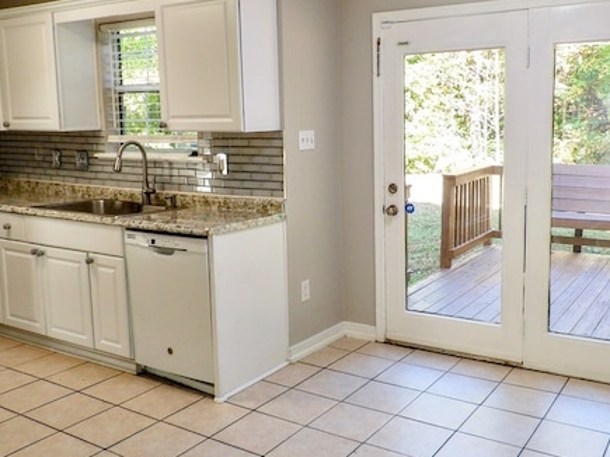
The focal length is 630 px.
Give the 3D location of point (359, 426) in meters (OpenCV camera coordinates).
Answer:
(0.25, 0.91, 2.93)

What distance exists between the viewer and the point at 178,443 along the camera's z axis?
2860 millimetres

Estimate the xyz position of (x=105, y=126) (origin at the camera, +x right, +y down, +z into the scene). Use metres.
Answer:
(-1.38, -0.71, 4.49)

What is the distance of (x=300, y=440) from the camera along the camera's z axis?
9.29ft

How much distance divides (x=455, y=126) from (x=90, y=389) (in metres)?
2.46

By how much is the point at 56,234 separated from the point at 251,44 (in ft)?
5.35

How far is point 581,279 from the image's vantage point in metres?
3.31

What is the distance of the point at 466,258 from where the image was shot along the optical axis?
369 centimetres

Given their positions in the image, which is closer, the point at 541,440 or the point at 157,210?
the point at 541,440

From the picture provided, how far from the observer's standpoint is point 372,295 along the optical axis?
13.2ft

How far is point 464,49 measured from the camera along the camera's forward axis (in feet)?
11.3

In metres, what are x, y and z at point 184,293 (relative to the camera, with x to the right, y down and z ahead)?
(-0.61, 0.33, 3.29)

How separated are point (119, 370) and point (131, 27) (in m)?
2.19

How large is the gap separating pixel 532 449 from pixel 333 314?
1668 mm

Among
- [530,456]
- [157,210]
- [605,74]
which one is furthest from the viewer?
[157,210]

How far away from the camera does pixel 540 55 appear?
3221mm

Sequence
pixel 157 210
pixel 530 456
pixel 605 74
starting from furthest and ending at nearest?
pixel 157 210
pixel 605 74
pixel 530 456

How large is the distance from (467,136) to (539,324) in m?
1.12

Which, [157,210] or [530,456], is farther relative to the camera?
[157,210]

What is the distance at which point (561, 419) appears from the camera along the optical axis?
9.48 ft

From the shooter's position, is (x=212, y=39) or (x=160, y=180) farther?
(x=160, y=180)

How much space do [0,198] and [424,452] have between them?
3429 mm

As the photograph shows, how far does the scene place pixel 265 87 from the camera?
343 cm
